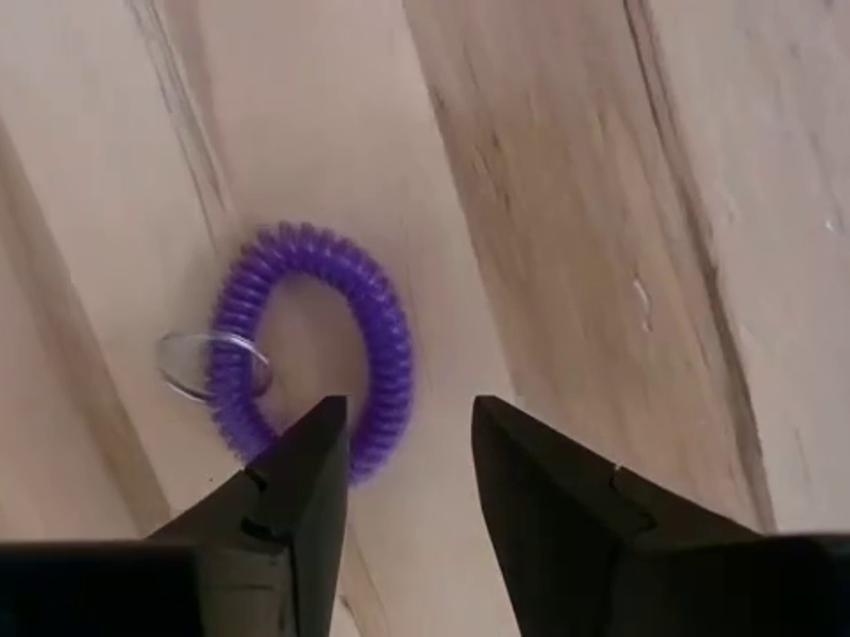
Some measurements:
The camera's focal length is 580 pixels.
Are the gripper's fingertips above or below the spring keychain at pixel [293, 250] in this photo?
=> below
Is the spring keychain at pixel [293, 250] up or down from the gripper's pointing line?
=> up
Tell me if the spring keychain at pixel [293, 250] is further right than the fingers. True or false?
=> false
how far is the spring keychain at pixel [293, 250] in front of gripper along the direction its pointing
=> 0.7in
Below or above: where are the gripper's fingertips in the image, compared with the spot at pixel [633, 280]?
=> below
